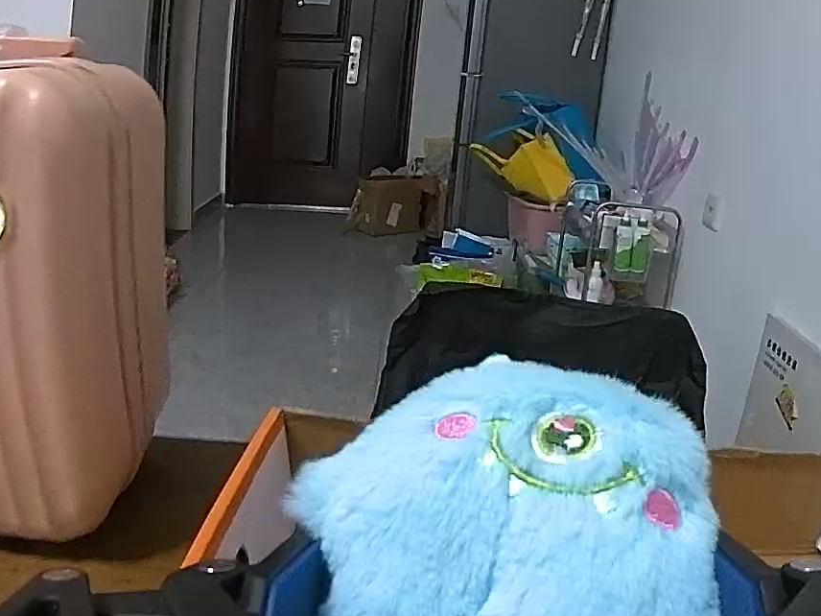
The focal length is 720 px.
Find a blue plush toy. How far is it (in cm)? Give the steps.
Position in the image: (517, 533)
Endpoints: (329, 569), (715, 518)
Size in the image = √((715 − 329)² + (569 − 518)²) = 389 px
Physical size ≈ 7.3 cm
Depth = focal length × physical size / size in the image = 720 × 7.3 / 389 = 13.5 cm
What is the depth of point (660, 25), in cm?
211.1
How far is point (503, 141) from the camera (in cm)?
262.7
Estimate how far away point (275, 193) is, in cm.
437.7
